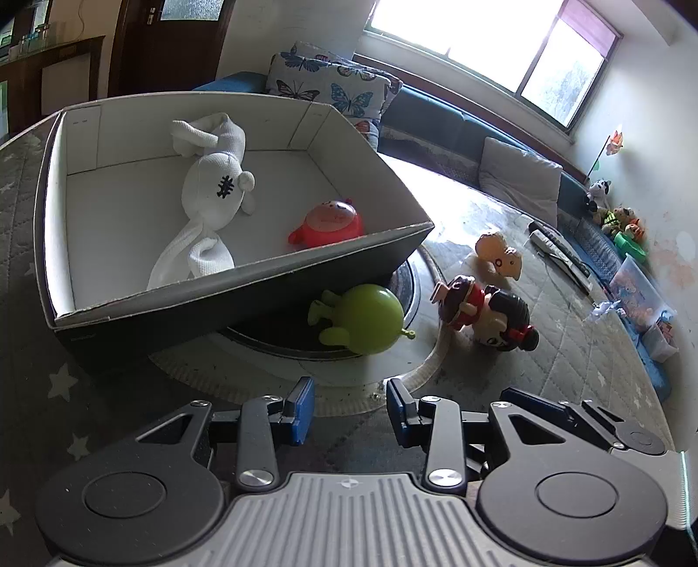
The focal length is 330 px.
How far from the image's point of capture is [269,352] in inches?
8.22

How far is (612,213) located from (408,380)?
2.448 m

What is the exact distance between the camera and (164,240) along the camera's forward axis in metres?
0.203

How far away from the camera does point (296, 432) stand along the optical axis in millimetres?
102

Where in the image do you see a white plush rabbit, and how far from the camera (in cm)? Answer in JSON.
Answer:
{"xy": [210, 192], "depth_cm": 19.5}

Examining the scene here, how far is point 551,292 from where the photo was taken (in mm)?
419

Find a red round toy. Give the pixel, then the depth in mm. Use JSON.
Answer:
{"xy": [329, 220], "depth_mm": 238}

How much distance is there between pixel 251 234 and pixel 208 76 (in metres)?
2.040

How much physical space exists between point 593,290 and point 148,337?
67.5 centimetres

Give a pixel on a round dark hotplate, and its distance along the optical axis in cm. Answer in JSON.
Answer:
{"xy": [405, 288], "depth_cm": 30.7}

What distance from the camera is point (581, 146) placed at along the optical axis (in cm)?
206.5

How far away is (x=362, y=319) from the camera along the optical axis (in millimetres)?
207

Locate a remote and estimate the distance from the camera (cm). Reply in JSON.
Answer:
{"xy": [559, 254], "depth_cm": 50.5}

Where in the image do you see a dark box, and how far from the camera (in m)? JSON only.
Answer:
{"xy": [244, 297], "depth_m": 0.169}

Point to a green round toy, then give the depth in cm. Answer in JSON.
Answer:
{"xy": [367, 319], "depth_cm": 20.7}

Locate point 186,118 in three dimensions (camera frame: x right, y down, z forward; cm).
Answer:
(-14.4, -16.5, 22.2)

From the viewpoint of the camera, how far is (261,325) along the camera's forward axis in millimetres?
221

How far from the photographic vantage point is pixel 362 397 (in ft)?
0.679

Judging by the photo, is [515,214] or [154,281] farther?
[515,214]

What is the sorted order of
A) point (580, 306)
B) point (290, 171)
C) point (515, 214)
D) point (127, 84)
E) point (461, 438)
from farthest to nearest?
point (127, 84), point (515, 214), point (580, 306), point (290, 171), point (461, 438)

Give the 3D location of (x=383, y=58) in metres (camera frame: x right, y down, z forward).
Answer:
(0.241, -1.842, 1.873)

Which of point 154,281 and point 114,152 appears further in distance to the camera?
point 114,152

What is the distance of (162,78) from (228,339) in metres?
2.427
